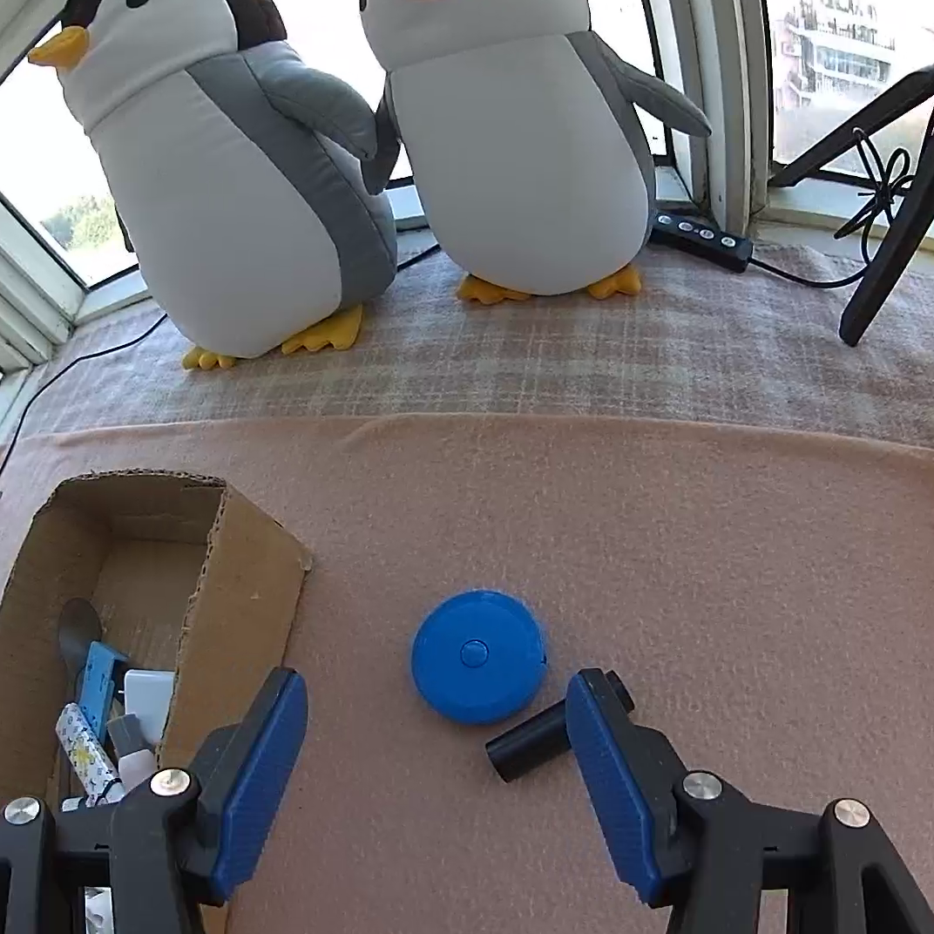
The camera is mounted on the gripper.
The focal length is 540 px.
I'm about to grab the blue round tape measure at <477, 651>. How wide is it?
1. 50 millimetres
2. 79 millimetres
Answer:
1.
